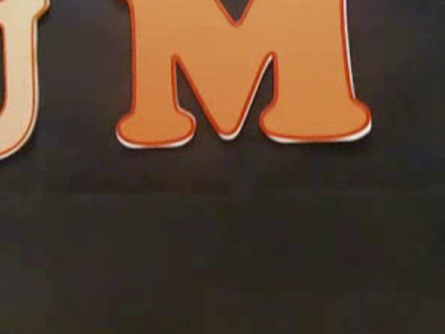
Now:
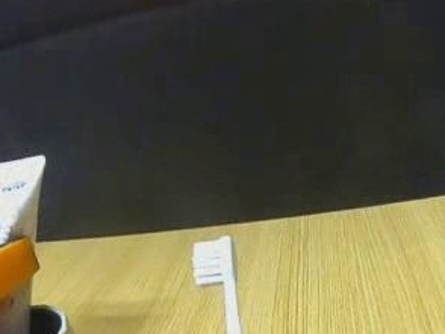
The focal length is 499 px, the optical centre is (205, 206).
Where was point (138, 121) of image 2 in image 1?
[153, 273]
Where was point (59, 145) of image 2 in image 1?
[84, 279]
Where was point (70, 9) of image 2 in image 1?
[115, 174]
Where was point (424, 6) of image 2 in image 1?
[389, 215]
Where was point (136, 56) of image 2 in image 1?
[162, 223]
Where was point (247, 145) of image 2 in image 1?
[235, 304]
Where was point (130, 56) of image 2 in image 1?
[157, 222]
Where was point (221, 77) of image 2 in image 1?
[225, 251]
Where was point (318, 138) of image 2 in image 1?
[290, 305]
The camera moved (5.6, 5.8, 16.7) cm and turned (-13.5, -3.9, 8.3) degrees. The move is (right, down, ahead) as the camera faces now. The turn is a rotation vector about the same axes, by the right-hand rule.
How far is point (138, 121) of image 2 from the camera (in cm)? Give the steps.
Match in image 1: (153, 273)
Lens distortion: too large to triangulate
Estimated depth ≈ 57.1 cm
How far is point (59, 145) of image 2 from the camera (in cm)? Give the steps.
Match in image 1: (84, 279)
Lens distortion: too large to triangulate
Estimated depth ≈ 61.2 cm
